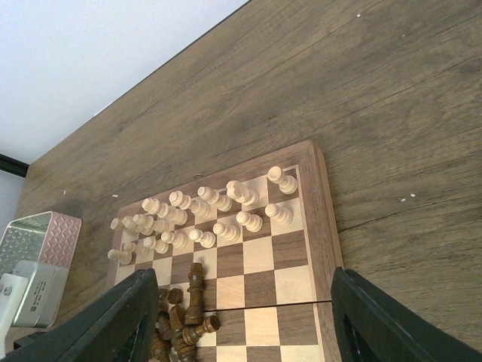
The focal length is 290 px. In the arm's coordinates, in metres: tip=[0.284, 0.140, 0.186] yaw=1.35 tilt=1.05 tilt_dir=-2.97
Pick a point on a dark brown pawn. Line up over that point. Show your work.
Dark brown pawn: at (194, 317)
Spot straight below the gripper: (370, 315)
Error right in the image: about -0.139 m
Error up in the image: about 0.001 m
Image right, in the arm's axes = (cos(yaw), sin(yaw)) = (cos(1.35), sin(1.35)) = (0.219, 0.976)
Image up, in the arm's axes = (-sin(yaw), cos(yaw)) = (-0.976, 0.219)
Move = error right * image right + error up * image up = -0.139 * (0.219, 0.976) + 0.001 * (-0.976, 0.219) = (-0.031, -0.135) m
Target = tip + move = (0.284, 0.140) + (-0.031, -0.135) = (0.253, 0.005) m
Length of the move = sqrt((-0.031)^2 + (-0.135)^2) = 0.139 m
Lined up already (within 0.02 m)? 0.139 >= 0.02, so no
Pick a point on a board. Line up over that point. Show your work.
Board: at (276, 267)
Spot straight below the gripper: (370, 315)
Error right in the image: about -0.063 m
Error up in the image: about 0.038 m
Image right, in the arm's axes = (cos(yaw), sin(yaw)) = (cos(1.35), sin(1.35)) = (0.219, 0.976)
Image up, in the arm's axes = (-sin(yaw), cos(yaw)) = (-0.976, 0.219)
Move = error right * image right + error up * image up = -0.063 * (0.219, 0.976) + 0.038 * (-0.976, 0.219) = (-0.051, -0.053) m
Target = tip + move = (0.284, 0.140) + (-0.051, -0.053) = (0.233, 0.087) m
Length of the move = sqrt((-0.051)^2 + (-0.053)^2) = 0.074 m
Lined up already (within 0.02 m)? 0.074 >= 0.02, so no
